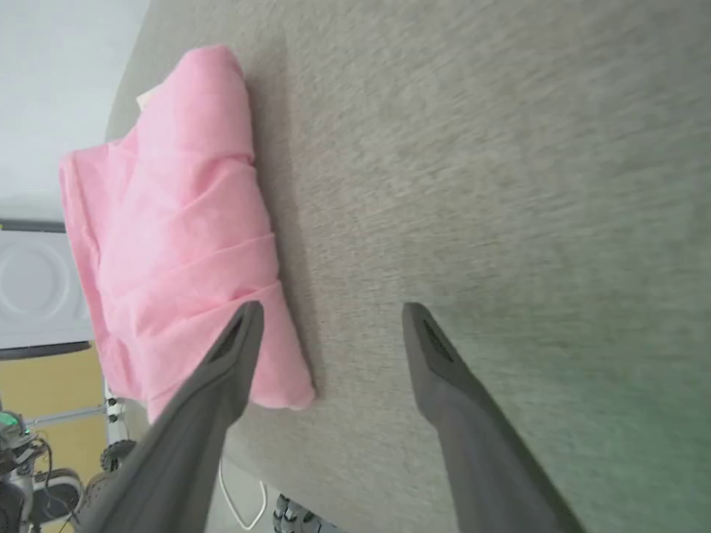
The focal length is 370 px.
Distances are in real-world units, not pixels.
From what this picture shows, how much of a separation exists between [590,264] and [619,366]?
22mm

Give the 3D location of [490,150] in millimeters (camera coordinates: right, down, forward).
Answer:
(35, -30, 97)

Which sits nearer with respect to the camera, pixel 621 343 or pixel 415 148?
pixel 621 343

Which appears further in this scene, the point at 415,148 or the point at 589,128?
the point at 415,148

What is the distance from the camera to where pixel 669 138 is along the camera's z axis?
0.229 feet

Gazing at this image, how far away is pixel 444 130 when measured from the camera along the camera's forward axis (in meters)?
0.106

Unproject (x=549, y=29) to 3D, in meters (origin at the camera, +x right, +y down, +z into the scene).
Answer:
(0.044, -0.054, 0.083)

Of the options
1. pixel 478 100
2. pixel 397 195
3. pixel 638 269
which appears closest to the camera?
pixel 638 269

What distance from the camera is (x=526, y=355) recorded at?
0.308ft

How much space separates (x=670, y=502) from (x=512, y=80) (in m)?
0.098

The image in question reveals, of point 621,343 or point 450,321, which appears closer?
point 621,343

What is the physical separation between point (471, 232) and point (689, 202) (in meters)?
0.045

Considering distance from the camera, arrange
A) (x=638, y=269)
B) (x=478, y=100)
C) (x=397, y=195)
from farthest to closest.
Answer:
(x=397, y=195)
(x=478, y=100)
(x=638, y=269)

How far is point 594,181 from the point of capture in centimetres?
8.0

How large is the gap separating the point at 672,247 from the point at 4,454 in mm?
395

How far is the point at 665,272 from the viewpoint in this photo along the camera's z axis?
0.072 meters

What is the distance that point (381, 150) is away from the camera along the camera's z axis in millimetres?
122

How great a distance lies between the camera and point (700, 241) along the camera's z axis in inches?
2.68

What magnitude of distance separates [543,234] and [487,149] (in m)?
0.026

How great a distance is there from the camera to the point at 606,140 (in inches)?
3.05

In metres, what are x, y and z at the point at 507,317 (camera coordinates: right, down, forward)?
(0.039, 0.013, 0.097)

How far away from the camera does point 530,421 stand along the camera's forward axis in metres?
0.094

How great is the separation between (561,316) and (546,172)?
0.110 feet
